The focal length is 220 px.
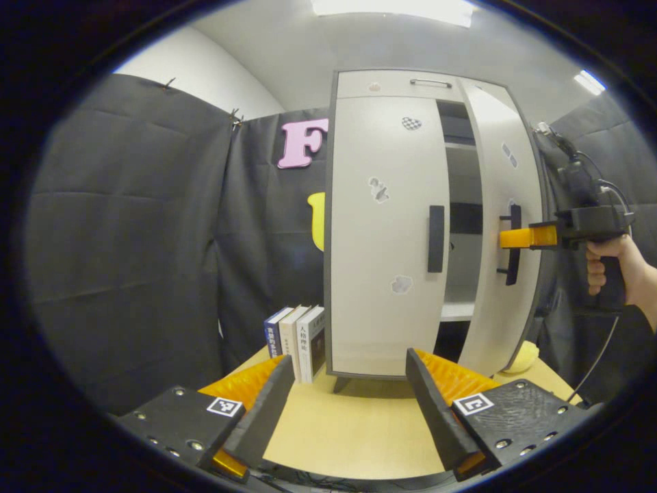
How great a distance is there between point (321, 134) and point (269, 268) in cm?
90.0

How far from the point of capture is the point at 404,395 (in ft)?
1.735

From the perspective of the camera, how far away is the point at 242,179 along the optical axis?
1173 mm

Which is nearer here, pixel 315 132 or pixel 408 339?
pixel 408 339

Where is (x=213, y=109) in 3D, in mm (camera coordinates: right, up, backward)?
(-795, 1027, -1029)

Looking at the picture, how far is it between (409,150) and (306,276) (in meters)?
0.851

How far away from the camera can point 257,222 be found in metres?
1.173

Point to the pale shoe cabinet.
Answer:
[383,82]

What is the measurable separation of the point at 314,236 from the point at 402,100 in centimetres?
81.1

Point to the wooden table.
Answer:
(349, 431)

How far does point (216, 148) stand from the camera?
1.121 metres

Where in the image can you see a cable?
(602, 350)

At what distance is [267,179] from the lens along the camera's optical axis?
116.6cm

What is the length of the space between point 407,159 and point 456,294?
500 mm

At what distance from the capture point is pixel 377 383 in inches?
24.29

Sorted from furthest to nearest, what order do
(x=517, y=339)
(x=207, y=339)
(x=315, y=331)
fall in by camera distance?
(x=207, y=339), (x=315, y=331), (x=517, y=339)

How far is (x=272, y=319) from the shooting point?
64.6cm

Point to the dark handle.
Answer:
[436,238]

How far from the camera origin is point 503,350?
37.6 centimetres

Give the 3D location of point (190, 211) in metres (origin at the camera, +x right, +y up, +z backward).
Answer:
(-0.745, 0.214, -0.997)
